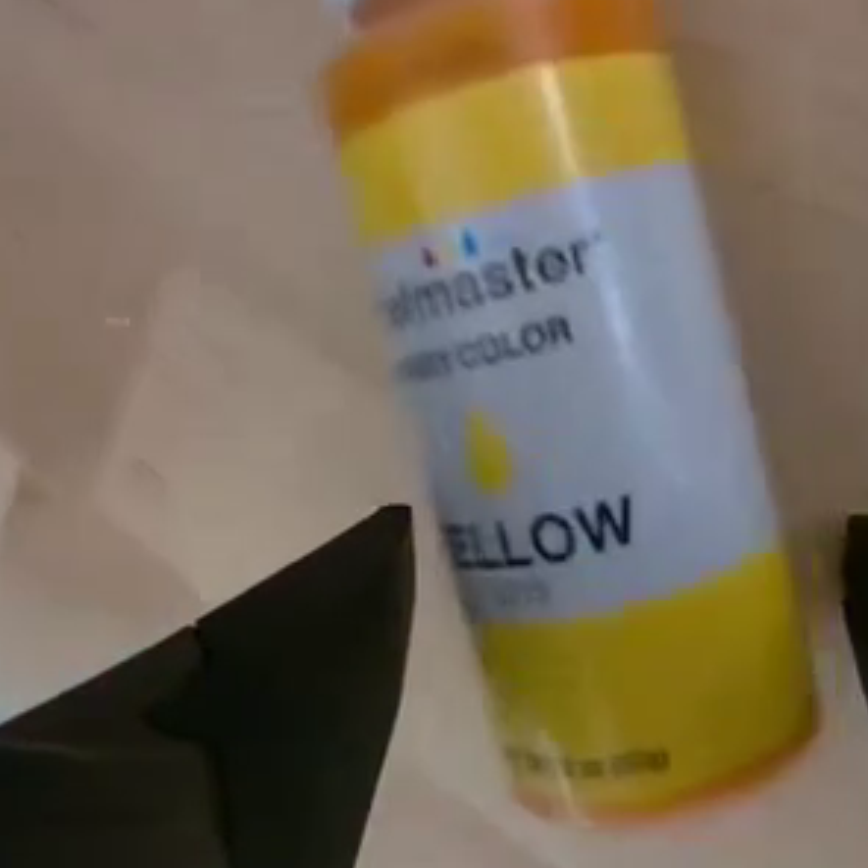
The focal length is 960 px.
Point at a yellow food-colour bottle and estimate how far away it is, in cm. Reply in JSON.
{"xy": [560, 378], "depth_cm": 7.8}
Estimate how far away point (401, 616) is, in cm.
9.5
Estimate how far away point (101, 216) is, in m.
0.136
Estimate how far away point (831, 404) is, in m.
0.102
